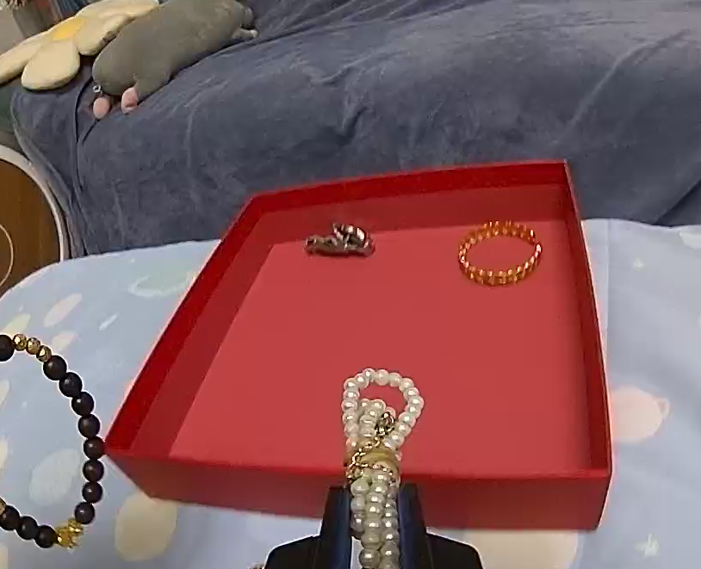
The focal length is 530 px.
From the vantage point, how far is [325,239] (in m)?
0.402

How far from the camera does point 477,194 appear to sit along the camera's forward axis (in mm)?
366

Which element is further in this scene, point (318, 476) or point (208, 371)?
point (208, 371)

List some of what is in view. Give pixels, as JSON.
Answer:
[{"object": "pearl bracelet", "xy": [382, 398]}, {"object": "gold chain ring", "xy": [499, 252]}]

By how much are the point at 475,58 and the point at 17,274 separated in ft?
3.388

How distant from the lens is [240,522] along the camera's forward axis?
24.4cm

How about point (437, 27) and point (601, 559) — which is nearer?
point (601, 559)

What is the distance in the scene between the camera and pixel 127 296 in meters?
0.454

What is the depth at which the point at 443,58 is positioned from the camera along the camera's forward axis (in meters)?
0.766

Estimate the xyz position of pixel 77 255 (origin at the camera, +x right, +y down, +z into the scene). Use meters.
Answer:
(-0.668, -0.091, 1.181)

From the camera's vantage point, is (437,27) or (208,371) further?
(437,27)

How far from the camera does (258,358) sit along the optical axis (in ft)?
1.102

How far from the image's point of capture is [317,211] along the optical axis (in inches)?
16.07

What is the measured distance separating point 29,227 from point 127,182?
27.6 cm

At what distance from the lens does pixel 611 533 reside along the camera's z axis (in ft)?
0.612

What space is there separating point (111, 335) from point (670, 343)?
40.8 centimetres

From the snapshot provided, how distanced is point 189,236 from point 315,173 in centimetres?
33.8

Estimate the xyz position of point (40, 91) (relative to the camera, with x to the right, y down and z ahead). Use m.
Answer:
(-0.741, -0.492, 1.068)
